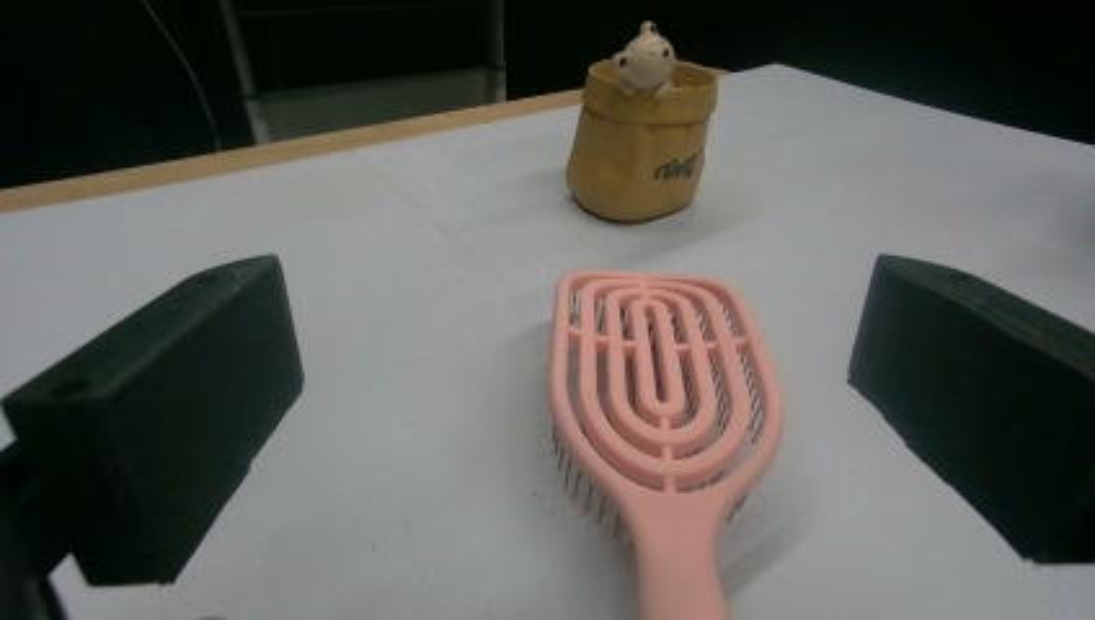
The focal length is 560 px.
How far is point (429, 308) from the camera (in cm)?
26.1
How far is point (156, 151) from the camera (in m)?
1.452
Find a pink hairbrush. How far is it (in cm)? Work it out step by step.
Position in the image: (667, 404)
Edge pixels: (564, 445), (776, 445)
Size in pixels = 776 − 564 = 212 px
True size ≈ 6.1 cm
Distance = focal length × true size / size in pixels = 560 × 6.1 / 212 = 16.1 cm
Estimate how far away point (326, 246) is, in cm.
30.2
